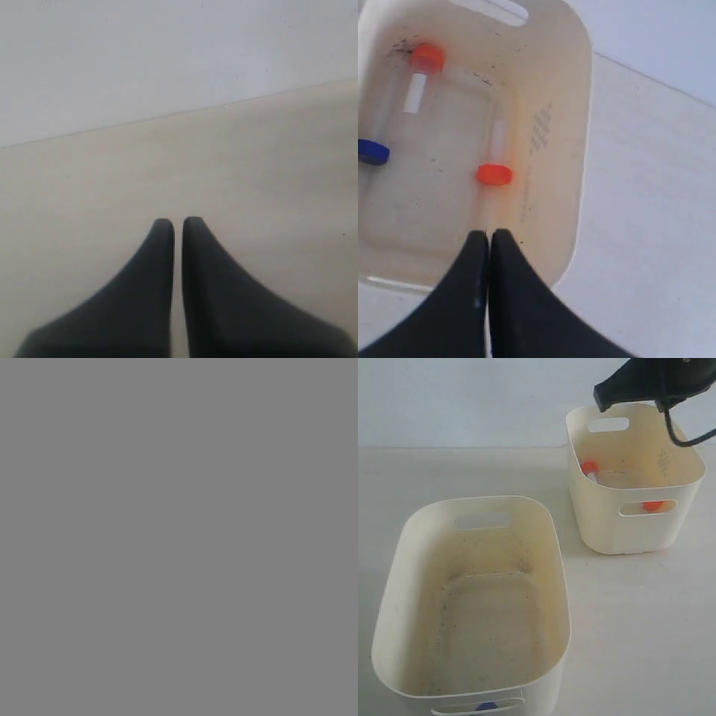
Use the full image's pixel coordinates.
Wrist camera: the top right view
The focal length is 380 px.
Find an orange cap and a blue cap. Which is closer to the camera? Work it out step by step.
Orange cap: pixel (493, 173), depth ≈ 37.6 cm
Blue cap: pixel (370, 151), depth ≈ 33.9 cm
Compare the depths: 33.9 < 37.6
Closer to the camera: blue cap
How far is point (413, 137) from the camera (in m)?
0.39
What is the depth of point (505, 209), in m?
0.38
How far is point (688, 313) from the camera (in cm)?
43.8
